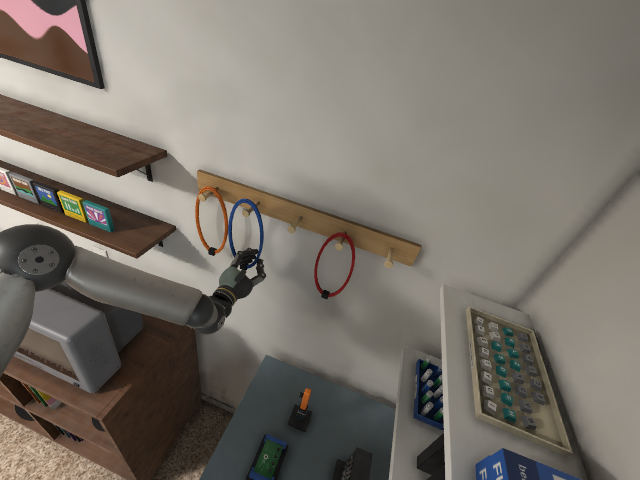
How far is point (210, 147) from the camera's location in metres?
0.835

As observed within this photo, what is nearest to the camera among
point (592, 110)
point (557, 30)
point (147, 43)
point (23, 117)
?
point (557, 30)

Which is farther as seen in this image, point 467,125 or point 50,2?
point 50,2

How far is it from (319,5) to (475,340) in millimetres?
758

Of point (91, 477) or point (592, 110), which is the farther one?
point (91, 477)

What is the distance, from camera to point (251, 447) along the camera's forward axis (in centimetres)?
98.1

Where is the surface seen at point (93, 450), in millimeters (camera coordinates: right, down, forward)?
(-1113, 1034, 1452)

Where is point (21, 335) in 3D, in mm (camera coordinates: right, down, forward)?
(-412, 132, 408)

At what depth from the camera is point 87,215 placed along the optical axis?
950 mm

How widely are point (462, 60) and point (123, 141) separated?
2.989 ft

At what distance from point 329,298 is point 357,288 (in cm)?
11.7

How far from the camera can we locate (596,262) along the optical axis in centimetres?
59.3

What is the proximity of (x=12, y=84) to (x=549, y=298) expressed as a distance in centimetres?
165.2

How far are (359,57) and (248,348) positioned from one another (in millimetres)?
1211

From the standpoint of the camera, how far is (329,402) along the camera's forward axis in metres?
1.145

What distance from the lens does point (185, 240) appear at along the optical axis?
1080 mm

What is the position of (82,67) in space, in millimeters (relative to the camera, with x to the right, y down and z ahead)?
(-646, -469, 804)

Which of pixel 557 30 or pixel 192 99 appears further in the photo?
pixel 192 99

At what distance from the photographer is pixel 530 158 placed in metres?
0.613

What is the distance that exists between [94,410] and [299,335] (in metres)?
0.708

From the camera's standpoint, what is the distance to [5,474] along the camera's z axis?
4.542 feet

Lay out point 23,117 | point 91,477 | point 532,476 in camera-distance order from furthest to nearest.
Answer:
point 91,477 → point 23,117 → point 532,476

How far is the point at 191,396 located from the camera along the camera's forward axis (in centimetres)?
161.1
